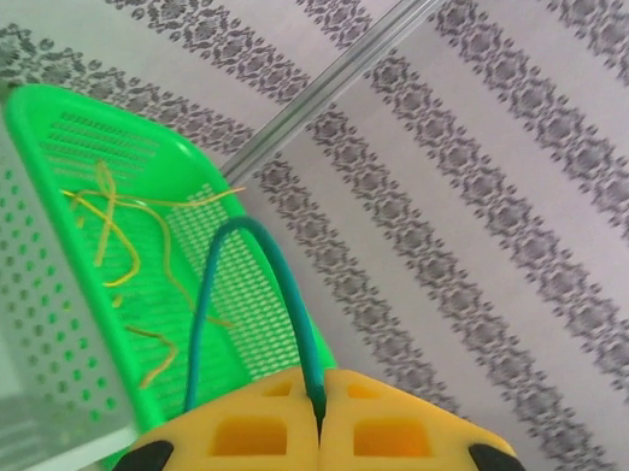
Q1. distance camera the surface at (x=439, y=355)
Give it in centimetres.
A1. 74.3 centimetres.

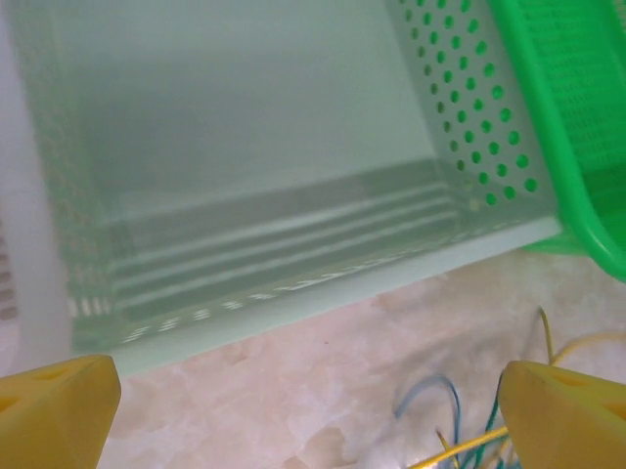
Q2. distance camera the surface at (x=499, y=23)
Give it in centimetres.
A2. 20.2 centimetres.

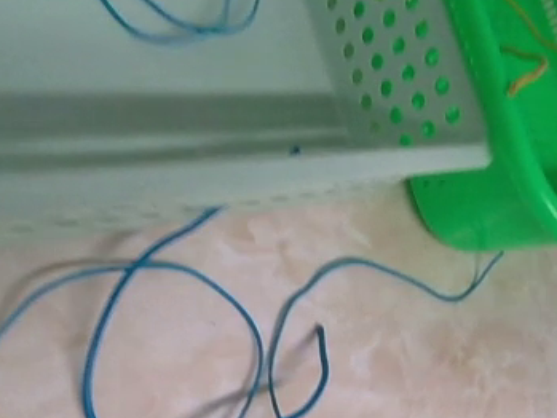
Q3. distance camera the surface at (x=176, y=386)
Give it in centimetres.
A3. 24.4 centimetres.

